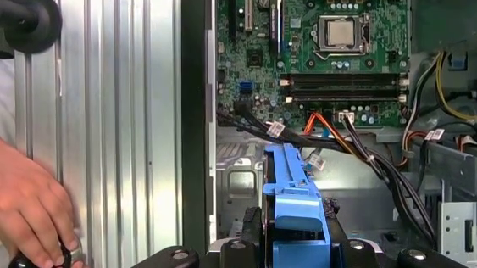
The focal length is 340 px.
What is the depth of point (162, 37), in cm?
44.1
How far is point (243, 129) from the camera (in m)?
0.37
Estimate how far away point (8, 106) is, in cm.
44.8
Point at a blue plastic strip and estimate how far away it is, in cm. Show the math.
Position in the image: (301, 262)
Endpoints: (275, 219), (324, 215)
Apparent span = √((324 - 275)² + (219 - 215)²) = 49 px
Physical span ≈ 1.8 cm
Distance = focal length · physical span / apparent span = 340 · 1.8 / 49 = 12.5 cm
